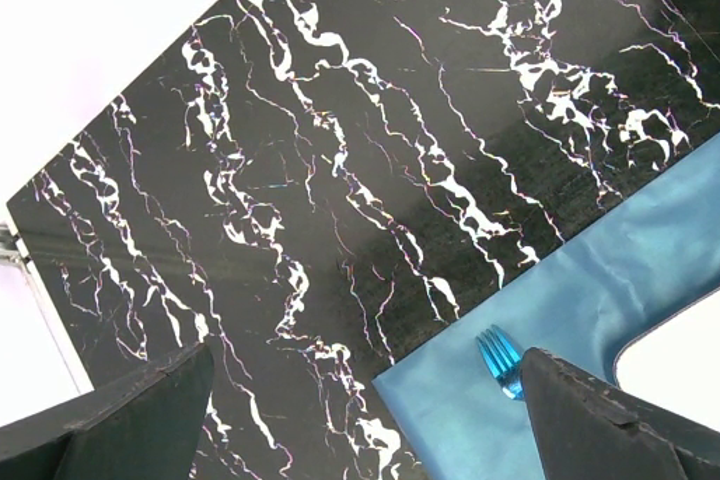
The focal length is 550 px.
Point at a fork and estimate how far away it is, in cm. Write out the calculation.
Location: (500, 354)
Opposite edges: (488, 329), (522, 398)
Apparent size = √((522 - 488)² + (398 - 329)²) = 77 px
True size ≈ 5.6 cm
Depth = focal length · true size / apparent size = 550 · 5.6 / 77 = 40.0 cm
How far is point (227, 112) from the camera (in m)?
0.49
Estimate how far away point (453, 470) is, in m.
0.42
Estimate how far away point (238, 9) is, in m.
0.49
